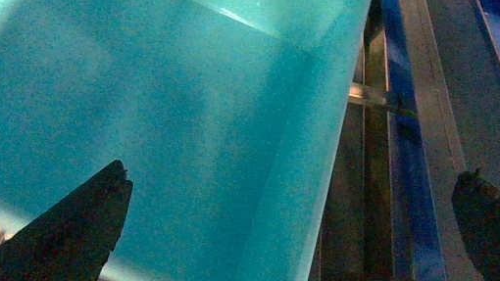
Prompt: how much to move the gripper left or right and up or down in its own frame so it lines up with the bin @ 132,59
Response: The gripper should go 10.8 cm to the left and 6.6 cm down.

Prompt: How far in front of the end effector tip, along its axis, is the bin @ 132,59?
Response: Close to 19.4 cm.

